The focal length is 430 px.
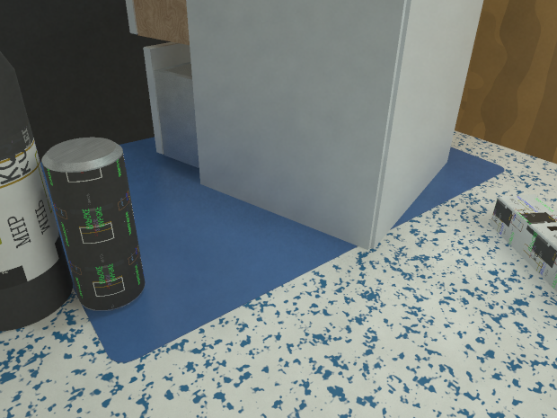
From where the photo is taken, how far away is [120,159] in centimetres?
31.6

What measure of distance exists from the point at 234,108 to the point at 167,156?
192mm

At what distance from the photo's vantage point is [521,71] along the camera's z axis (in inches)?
29.88

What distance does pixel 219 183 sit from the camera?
20.87 inches

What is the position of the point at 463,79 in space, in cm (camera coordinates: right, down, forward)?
(23.9, -16.8, 54.5)

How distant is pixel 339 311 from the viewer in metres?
0.369

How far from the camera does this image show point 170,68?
1.798 ft

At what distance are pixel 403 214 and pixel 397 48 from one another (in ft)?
0.710

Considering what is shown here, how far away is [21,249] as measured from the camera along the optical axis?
0.322 meters

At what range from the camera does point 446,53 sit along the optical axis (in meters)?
0.441

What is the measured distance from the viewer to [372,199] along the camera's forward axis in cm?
41.0

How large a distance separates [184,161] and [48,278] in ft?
0.864

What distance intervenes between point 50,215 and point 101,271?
60 mm

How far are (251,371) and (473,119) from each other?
0.745 metres

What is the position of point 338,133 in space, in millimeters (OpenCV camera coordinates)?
(56, -71, 401)

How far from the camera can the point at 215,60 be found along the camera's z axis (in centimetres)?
45.1

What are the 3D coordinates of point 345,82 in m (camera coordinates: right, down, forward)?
(0.059, -0.112, 0.374)
